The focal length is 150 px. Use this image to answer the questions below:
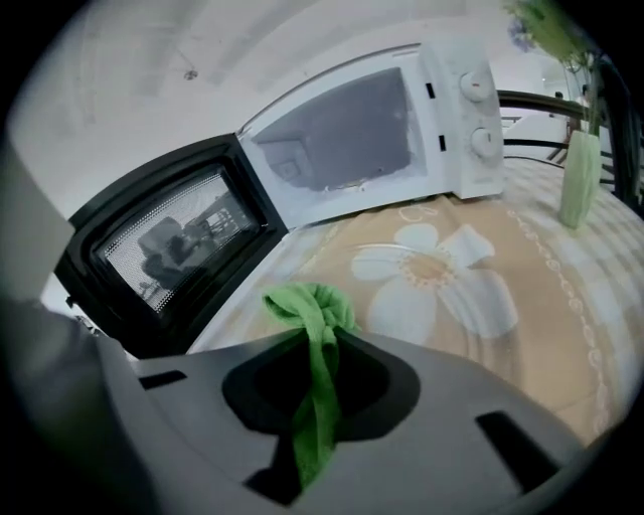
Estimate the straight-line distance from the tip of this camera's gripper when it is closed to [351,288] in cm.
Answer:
6.9

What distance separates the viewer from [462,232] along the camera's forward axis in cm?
14.3

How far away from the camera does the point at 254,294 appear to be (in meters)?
0.23

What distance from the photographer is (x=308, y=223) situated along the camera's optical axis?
359 millimetres

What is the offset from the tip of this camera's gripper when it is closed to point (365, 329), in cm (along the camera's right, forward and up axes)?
(4.7, 2.1, -1.6)

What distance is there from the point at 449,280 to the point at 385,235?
109 mm

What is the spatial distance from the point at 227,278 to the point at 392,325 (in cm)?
24.8

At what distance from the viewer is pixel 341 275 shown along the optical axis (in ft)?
0.60

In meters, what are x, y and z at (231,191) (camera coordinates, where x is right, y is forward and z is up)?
(-0.166, 0.242, 0.116)

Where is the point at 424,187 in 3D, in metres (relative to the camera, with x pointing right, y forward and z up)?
(0.170, 0.212, 0.112)

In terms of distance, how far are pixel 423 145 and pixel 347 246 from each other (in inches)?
7.77

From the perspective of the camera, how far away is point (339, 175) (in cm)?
42.1

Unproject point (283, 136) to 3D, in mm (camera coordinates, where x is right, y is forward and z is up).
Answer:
(-95, 308, 290)

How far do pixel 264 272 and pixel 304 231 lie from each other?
0.13 meters

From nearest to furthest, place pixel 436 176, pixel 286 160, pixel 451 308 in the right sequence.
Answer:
pixel 451 308
pixel 436 176
pixel 286 160

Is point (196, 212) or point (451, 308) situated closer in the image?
point (451, 308)

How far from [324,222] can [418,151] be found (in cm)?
23.3

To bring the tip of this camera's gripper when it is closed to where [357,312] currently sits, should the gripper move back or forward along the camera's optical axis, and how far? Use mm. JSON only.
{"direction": "forward", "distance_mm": 29}

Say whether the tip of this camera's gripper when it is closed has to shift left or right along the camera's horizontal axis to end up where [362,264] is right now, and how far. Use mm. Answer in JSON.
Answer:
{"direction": "right", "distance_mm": 57}

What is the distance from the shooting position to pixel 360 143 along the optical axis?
0.34m

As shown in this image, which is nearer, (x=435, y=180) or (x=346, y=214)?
(x=435, y=180)

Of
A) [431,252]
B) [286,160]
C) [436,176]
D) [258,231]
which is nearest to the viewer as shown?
[431,252]

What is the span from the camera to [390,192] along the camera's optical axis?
24.1cm

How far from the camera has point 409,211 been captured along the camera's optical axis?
0.759 ft

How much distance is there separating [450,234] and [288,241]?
0.29 m

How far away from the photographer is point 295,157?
1.353 feet

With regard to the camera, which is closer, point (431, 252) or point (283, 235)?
point (431, 252)
